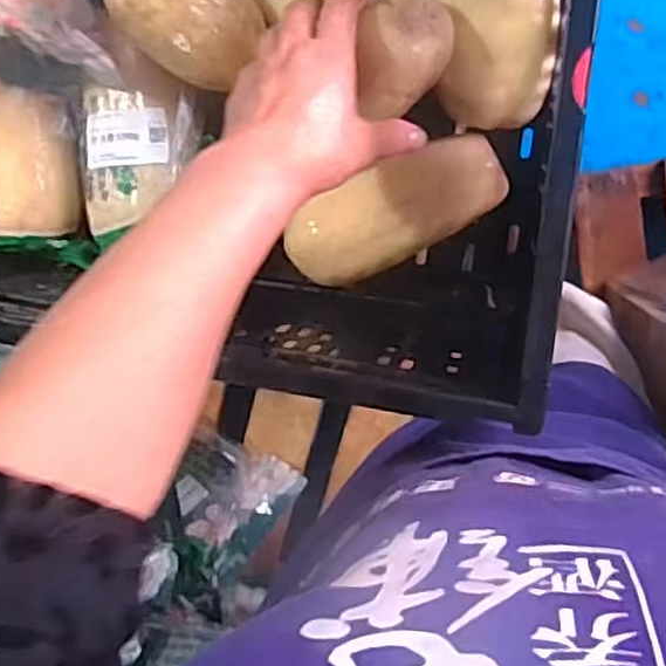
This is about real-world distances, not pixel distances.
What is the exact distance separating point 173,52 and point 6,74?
0.469 feet

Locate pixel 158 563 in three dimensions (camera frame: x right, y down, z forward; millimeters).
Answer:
(-245, 342, 1240)

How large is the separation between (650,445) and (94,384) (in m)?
0.370

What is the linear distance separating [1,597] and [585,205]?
0.992m

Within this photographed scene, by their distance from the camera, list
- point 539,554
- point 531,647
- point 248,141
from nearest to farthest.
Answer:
point 531,647
point 539,554
point 248,141

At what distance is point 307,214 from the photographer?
59.3 cm

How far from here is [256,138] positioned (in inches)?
16.87

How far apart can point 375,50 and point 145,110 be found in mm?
205

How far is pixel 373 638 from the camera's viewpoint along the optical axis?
0.770 ft

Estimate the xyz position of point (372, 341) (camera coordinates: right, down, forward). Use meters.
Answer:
(0.039, 0.007, 0.689)

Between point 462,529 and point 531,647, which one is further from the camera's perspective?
point 462,529

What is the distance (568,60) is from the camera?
0.389m

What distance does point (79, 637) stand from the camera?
0.278m

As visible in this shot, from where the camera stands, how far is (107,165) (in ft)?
2.013

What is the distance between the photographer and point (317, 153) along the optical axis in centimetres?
43.6

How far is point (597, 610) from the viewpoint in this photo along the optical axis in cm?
23.5

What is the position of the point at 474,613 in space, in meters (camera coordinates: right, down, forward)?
(0.044, 0.086, 0.237)

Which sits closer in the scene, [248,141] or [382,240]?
[248,141]

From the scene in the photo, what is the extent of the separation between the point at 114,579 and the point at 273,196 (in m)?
0.198

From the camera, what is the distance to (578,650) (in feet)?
0.726

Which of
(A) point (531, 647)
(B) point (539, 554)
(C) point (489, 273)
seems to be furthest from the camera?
(C) point (489, 273)

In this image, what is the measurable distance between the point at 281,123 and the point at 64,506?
22.8 centimetres
